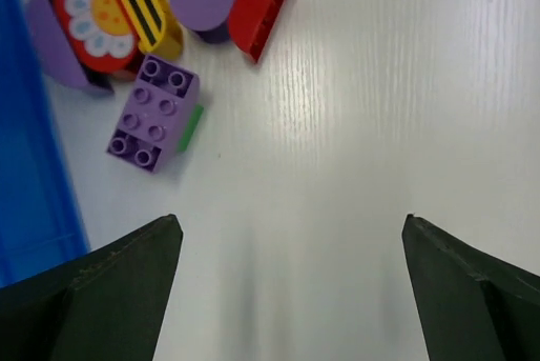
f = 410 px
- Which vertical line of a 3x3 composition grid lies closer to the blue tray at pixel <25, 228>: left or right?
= left
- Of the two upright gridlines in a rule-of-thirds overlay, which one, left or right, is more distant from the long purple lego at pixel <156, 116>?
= right
